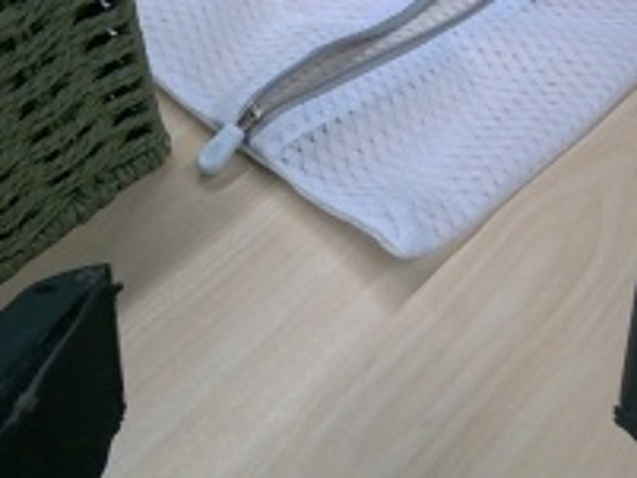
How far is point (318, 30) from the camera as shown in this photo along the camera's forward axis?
28.3 centimetres

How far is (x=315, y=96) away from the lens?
0.260 metres

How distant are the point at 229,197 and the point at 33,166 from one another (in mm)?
66

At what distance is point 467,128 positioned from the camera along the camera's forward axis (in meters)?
0.258

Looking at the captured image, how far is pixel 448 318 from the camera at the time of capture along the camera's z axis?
0.697 feet

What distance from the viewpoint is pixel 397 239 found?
0.742 ft

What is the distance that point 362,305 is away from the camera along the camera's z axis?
0.214 meters

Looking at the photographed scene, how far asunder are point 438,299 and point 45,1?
0.460 feet

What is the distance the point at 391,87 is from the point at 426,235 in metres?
0.070

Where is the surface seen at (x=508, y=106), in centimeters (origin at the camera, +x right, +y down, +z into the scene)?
(7.3, -5.1, 26.6)

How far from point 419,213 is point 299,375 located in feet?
0.233

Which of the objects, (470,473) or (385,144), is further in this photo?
(385,144)

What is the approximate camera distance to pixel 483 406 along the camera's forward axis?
19.4 cm

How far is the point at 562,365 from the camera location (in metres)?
0.203

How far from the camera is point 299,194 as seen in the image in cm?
24.2

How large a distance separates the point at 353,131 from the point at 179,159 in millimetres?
64

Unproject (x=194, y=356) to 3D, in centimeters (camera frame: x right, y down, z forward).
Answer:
(-3.6, 3.4, 20.1)

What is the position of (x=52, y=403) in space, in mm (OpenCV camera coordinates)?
(-30, 18, 77)

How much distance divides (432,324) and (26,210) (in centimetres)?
12.7

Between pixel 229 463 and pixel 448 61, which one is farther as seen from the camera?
pixel 448 61
